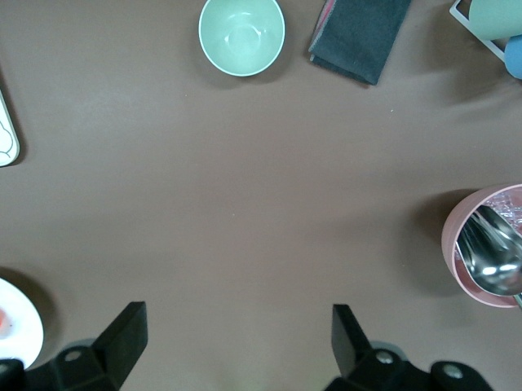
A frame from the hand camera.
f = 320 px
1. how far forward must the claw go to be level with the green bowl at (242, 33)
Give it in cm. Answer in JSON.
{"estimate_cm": 34.6}
